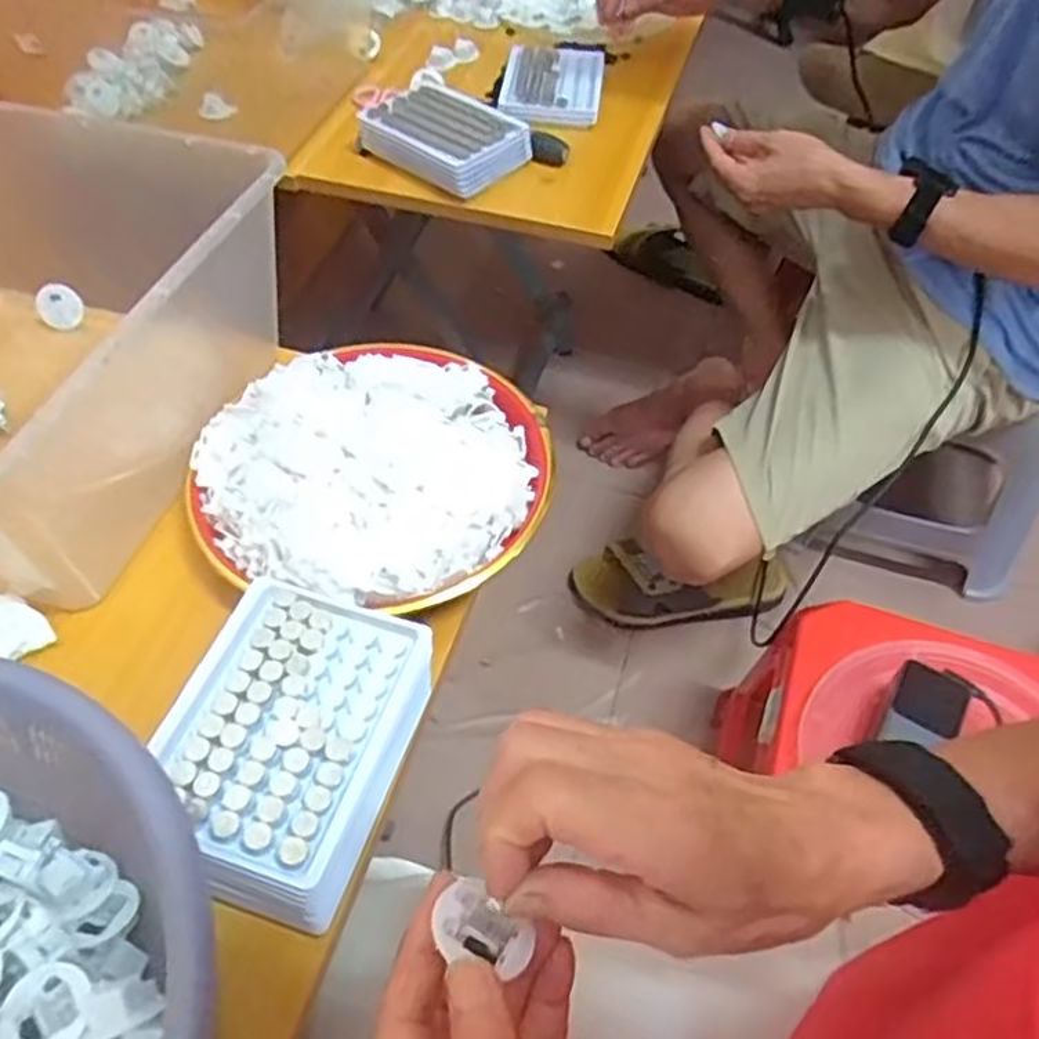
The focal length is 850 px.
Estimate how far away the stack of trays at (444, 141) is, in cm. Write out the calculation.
Endpoints: (364, 109), (505, 177)
Actual span ~ 14.4 cm
Apparent span = sqrt((505 - 364)**2 + (177 - 109)**2) = 157 px
Distance from the camera = focal length * actual span / apparent span = 850 * 14.4 / 157 = 78.0 cm
